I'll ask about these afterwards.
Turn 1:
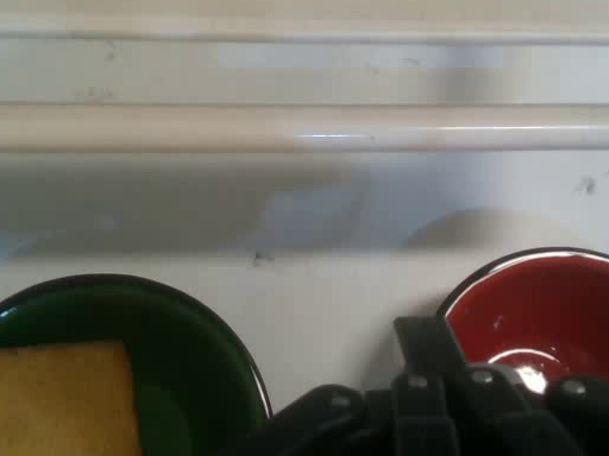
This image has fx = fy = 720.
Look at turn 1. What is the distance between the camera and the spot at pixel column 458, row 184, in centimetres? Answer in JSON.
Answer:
{"value_cm": 41.9}
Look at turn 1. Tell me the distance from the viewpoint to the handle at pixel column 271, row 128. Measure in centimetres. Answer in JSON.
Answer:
{"value_cm": 26.0}
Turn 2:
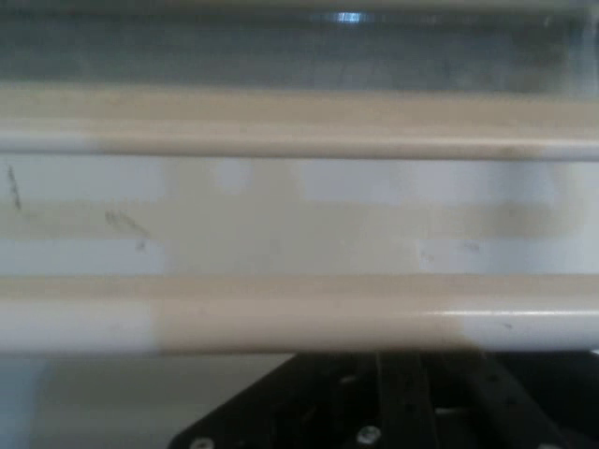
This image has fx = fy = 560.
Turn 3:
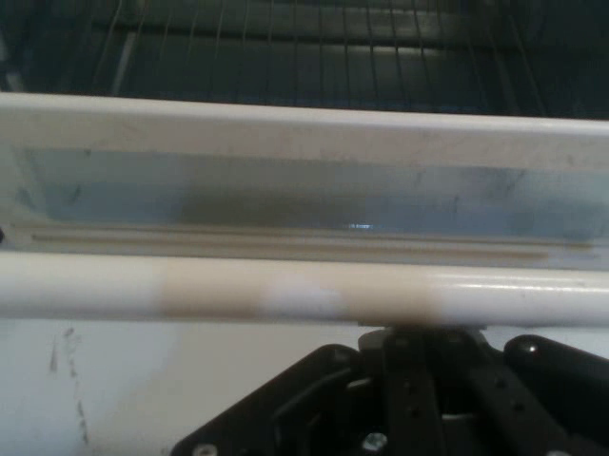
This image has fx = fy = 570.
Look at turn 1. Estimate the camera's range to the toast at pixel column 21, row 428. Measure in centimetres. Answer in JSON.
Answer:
{"value_cm": 27.8}
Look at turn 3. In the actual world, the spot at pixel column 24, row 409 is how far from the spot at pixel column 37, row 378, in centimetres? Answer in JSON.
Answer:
{"value_cm": 2.1}
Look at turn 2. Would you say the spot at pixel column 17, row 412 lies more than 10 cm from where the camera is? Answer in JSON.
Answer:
{"value": true}
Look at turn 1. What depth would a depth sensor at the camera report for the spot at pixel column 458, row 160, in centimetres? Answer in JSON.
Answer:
{"value_cm": 42.3}
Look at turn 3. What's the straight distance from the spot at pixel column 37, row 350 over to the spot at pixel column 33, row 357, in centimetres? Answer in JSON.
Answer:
{"value_cm": 0.6}
